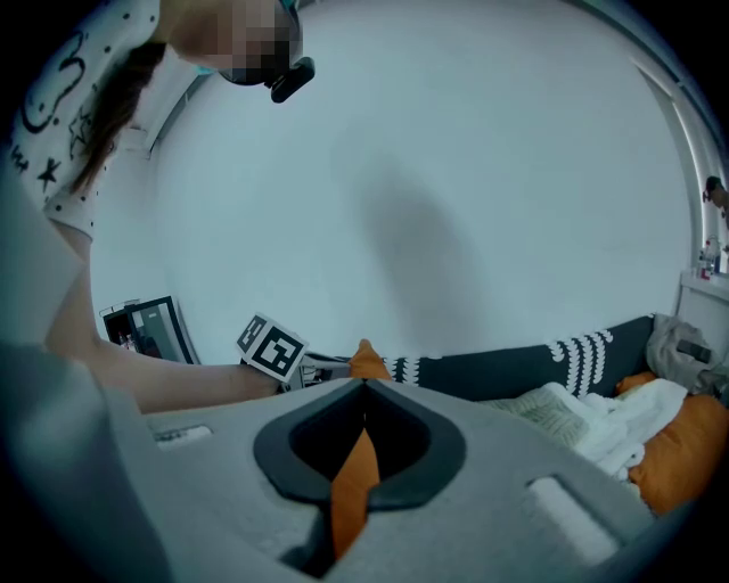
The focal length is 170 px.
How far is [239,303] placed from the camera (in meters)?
0.666

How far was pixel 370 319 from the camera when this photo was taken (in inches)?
20.35

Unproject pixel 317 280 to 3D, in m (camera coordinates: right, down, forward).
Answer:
(-0.155, -0.039, 0.535)

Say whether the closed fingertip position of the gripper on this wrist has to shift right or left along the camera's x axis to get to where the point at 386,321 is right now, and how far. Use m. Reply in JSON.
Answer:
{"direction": "right", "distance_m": 0.069}

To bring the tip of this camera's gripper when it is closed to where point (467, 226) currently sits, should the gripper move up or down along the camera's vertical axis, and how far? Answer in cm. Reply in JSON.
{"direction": "up", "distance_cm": 22.5}

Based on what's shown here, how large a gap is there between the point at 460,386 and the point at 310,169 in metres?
0.783

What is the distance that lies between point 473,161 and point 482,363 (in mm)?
551

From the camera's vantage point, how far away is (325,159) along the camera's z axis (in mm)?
438

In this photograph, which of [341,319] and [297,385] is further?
[341,319]

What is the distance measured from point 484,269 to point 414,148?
1.226 feet

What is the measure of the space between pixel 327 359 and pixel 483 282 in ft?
1.408

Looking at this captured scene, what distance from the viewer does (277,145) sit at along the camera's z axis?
1.510 ft

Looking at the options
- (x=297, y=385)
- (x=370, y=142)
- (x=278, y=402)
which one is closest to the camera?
(x=278, y=402)

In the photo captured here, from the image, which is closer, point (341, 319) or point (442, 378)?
point (442, 378)

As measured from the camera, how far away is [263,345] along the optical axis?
0.189 m

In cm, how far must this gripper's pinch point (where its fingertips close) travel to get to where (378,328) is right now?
41.6

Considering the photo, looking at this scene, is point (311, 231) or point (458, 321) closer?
point (458, 321)

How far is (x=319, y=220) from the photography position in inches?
19.20

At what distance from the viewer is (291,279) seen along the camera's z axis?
22.08 inches

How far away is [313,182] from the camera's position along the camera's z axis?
465 mm

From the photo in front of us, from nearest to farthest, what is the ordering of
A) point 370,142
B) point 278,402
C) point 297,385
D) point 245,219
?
point 278,402, point 297,385, point 370,142, point 245,219

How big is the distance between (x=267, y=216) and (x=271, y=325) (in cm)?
51.1

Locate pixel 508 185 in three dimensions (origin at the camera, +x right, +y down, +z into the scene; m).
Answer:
(0.371, -0.282, 0.327)

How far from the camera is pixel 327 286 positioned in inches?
20.85

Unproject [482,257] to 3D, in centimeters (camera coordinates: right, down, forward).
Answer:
(30.4, -9.2, 39.5)

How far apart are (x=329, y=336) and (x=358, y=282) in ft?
0.706

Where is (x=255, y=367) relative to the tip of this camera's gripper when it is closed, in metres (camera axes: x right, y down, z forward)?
(-0.128, 0.038, 0.074)
